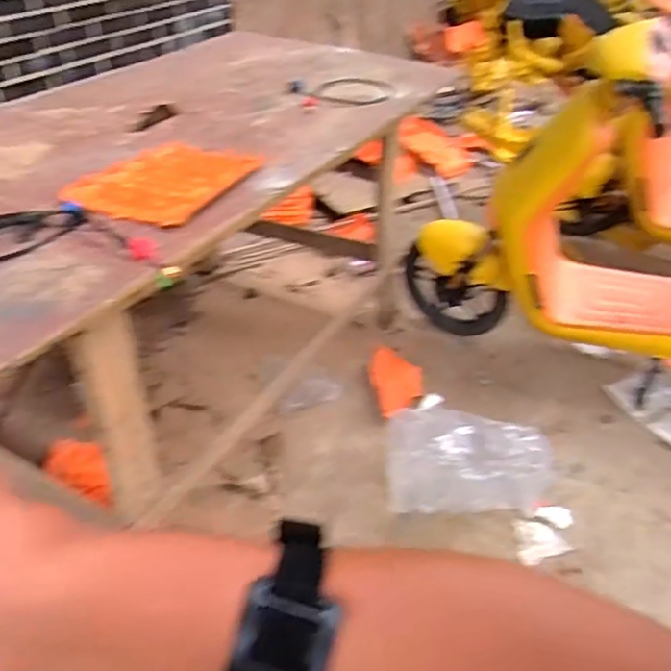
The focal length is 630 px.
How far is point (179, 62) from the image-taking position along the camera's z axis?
186.2cm

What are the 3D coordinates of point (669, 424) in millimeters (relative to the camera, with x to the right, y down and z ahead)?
(980, 261, 1854)

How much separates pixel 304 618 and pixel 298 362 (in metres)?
1.651

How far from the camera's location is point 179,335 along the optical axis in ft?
7.064

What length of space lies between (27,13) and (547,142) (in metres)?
1.812

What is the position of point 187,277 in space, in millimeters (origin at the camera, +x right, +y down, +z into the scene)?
(-552, -217, 2363)

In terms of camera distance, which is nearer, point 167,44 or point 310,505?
point 310,505

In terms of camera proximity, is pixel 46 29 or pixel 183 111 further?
pixel 46 29

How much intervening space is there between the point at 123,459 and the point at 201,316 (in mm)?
1238

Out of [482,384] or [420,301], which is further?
[420,301]

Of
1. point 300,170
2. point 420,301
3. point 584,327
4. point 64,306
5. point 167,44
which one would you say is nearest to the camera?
point 64,306

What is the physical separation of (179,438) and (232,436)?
155mm

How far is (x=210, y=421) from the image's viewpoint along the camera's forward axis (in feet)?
5.682

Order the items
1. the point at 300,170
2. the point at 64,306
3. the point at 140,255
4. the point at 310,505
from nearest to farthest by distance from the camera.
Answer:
the point at 64,306
the point at 140,255
the point at 300,170
the point at 310,505

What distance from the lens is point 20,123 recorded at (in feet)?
5.051

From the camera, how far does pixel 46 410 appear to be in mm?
1832

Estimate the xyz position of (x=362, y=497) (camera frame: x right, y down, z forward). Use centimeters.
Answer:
(6.9, 40.6, 158.3)

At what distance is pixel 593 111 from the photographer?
1.401 metres

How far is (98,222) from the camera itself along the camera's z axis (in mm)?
1094

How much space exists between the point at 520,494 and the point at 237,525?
0.697 meters

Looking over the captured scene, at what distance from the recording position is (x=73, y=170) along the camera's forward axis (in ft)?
4.346

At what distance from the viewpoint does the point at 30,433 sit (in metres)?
1.847

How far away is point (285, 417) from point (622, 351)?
1.022 meters
